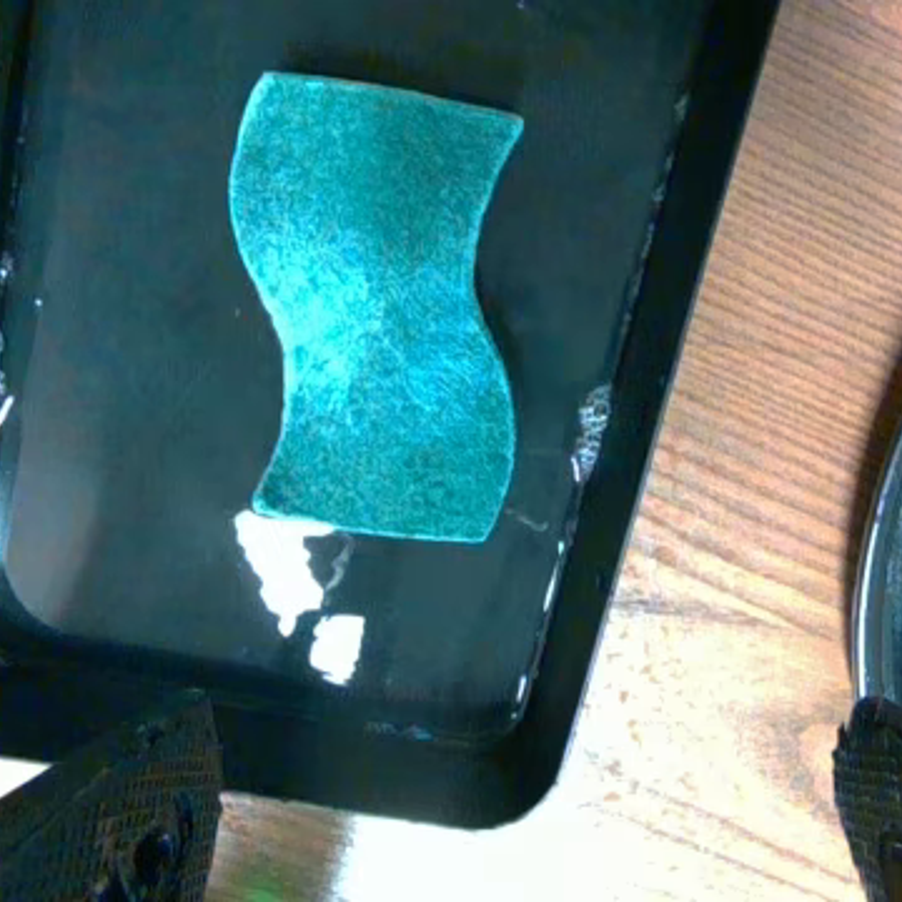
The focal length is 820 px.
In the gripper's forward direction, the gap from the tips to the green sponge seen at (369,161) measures 15.2 centimeters.
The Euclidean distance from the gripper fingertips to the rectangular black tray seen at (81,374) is 19.3 centimeters.
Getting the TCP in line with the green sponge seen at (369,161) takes 4.1 centimeters to the left and 4.7 centimeters up.
